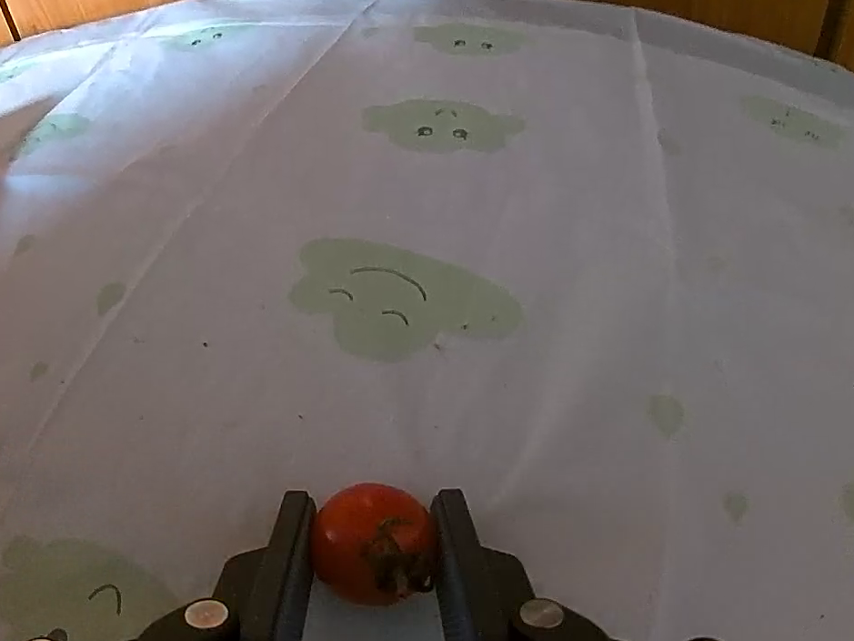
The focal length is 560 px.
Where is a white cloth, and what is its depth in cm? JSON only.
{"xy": [739, 345], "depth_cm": 14.1}
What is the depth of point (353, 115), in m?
0.225
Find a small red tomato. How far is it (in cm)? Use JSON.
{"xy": [371, 543], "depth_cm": 10.4}
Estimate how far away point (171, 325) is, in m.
0.163
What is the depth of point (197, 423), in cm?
14.2
